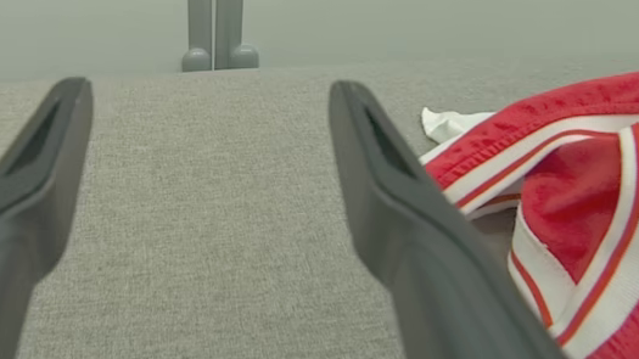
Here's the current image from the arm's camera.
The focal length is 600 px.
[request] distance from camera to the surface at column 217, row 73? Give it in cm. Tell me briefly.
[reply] Maybe 48.0 cm.
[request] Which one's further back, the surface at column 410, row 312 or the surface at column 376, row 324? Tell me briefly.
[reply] The surface at column 376, row 324 sits farther back.
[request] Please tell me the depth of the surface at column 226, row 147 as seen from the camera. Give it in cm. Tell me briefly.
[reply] The depth is 37.5 cm.
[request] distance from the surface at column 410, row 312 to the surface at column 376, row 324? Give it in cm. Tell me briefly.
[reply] Around 20.6 cm, point to point.
